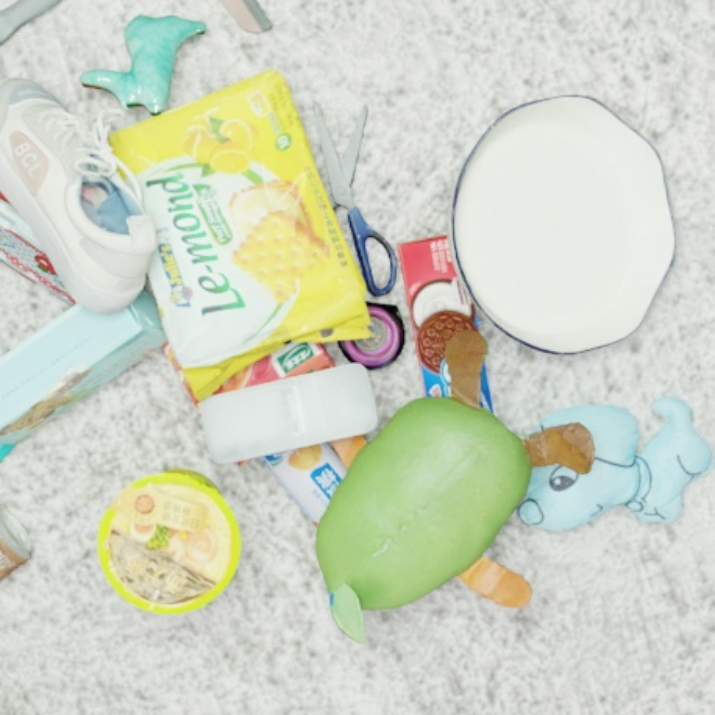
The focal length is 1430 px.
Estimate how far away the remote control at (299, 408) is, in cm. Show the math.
Opposite edges: (202, 433), (374, 394)
Physical size across the line of sight ≈ 13.7 cm
Size in the image = √((374 − 202)² + (433 − 394)²) = 176 px
Depth = focal length × physical size ÷ size in the image = 1430 × 13.7 ÷ 176 = 111.3 cm
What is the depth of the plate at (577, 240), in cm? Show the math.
Opposite edges: (562, 96), (562, 354)
Physical size across the line of sight ≈ 20.7 cm
Size in the image = 354 − 96 = 258 px
Depth = focal length × physical size ÷ size in the image = 1430 × 20.7 ÷ 258 = 114.7 cm
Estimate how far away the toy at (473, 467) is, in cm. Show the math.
Opposite edges: (552, 427), (358, 642)
Physical size across the line of sight ≈ 22.7 cm
Size in the image = √((552 − 358)² + (642 − 427)²) = 290 px
Depth = focal length × physical size ÷ size in the image = 1430 × 22.7 ÷ 290 = 111.9 cm
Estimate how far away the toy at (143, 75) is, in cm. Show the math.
Opposite edges: (173, 15), (127, 107)
Physical size across the line of sight ≈ 8.3 cm
Size in the image = √((173 − 127)² + (107 − 15)²) = 103 px
Depth = focal length × physical size ÷ size in the image = 1430 × 8.3 ÷ 103 = 115.2 cm
